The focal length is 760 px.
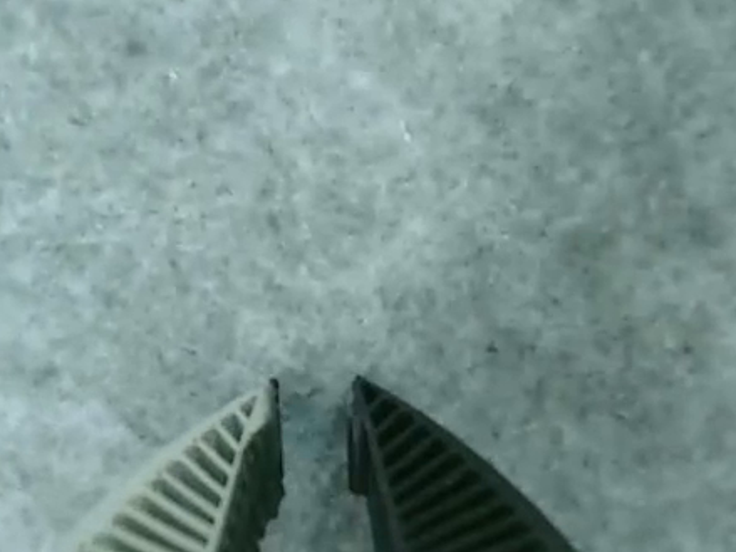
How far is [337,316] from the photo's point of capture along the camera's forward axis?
4.51 inches

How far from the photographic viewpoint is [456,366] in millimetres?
119

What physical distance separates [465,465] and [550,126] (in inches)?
2.05

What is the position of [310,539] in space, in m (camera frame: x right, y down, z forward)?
(-0.009, 0.042, 0.120)

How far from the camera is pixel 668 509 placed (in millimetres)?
130

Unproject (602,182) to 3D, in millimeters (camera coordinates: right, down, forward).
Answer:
(36, -14, 119)

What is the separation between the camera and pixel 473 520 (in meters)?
0.094

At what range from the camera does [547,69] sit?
0.114m

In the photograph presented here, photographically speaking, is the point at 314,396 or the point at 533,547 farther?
the point at 314,396

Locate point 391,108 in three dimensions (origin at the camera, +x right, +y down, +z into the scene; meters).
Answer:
(0.003, -0.024, 0.111)

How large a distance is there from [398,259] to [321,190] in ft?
0.051

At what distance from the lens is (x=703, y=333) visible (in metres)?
0.126

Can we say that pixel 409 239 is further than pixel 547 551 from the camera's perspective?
Yes

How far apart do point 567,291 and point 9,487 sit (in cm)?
9.0

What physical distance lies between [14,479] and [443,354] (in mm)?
67

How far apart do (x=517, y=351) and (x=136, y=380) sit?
0.194ft

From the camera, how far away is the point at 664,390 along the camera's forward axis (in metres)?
0.126

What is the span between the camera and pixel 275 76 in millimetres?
108

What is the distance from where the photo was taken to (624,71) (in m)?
0.116

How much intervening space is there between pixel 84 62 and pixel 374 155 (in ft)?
0.135
